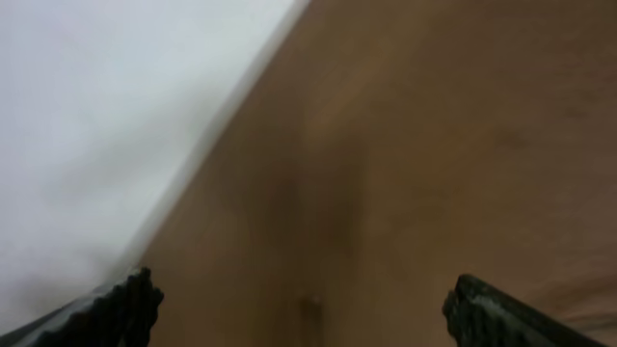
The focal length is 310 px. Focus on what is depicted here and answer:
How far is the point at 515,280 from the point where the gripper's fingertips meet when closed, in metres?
0.189

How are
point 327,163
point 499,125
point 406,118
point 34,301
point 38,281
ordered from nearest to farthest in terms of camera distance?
point 499,125 < point 406,118 < point 327,163 < point 38,281 < point 34,301

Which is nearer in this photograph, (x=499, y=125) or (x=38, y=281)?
(x=499, y=125)

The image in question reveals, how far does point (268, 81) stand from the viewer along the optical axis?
15.49 inches

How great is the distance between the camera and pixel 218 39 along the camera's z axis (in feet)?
1.140

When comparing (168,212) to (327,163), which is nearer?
(327,163)

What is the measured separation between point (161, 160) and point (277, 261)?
0.229 meters

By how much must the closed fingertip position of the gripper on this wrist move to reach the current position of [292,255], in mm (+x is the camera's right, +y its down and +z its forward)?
(-14, 57, 249)

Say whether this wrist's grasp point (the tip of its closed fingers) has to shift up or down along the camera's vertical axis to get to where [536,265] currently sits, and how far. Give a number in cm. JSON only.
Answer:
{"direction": "down", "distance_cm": 2.7}

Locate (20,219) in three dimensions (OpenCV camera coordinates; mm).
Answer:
(-376, 62, 409)

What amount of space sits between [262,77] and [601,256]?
14.18 inches

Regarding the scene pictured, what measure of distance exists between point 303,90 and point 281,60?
0.059 m

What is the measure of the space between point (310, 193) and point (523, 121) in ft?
0.646

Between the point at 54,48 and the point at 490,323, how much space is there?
1.222 feet

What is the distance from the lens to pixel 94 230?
0.496 metres

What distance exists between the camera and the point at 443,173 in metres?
0.248

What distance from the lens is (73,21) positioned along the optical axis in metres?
0.271

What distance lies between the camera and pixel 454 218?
240 millimetres

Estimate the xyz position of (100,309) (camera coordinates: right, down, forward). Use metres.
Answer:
(-0.047, 0.031, 0.071)

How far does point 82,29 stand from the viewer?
0.279 meters

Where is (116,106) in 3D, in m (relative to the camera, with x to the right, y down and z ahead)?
(-0.214, -0.075, 0.351)

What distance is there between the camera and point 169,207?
532mm

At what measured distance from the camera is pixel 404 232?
265 millimetres

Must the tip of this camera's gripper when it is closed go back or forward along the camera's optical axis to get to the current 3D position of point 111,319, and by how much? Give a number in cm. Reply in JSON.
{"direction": "back", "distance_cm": 2.0}

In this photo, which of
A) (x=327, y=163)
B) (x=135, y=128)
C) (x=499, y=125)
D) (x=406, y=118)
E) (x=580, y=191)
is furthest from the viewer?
(x=135, y=128)

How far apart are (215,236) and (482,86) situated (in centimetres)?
36.6
